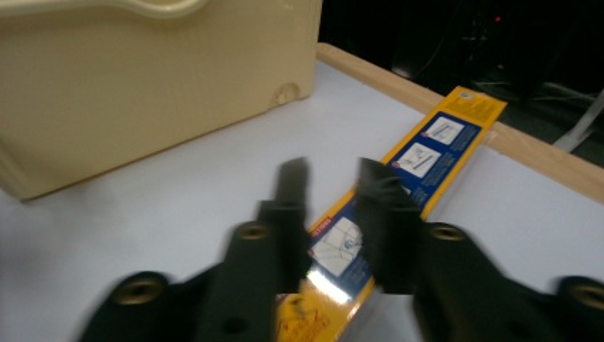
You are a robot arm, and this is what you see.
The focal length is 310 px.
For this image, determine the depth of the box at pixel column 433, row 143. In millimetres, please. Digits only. 264
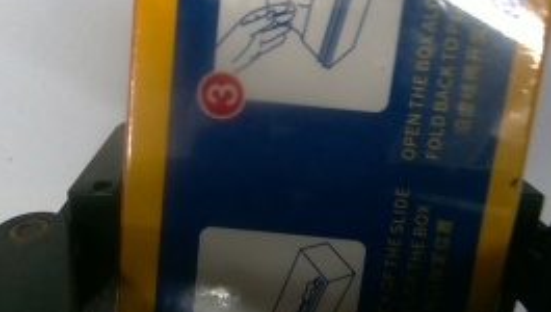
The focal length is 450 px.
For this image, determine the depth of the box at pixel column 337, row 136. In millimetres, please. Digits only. 67
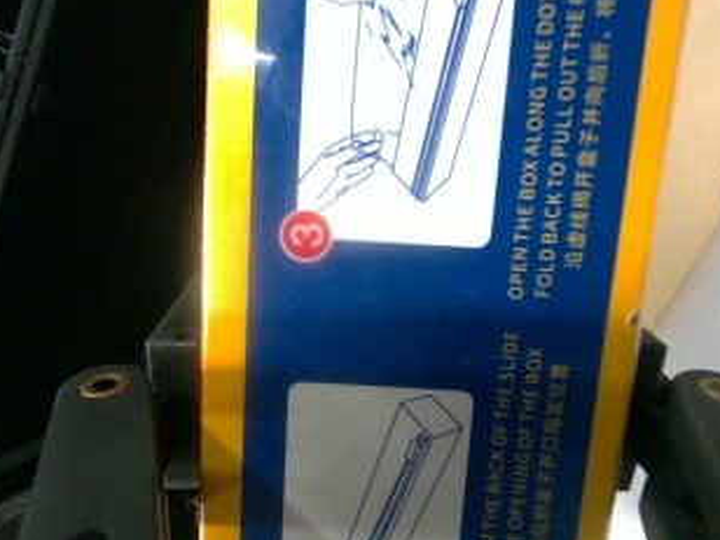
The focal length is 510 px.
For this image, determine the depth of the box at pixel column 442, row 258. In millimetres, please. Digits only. 68
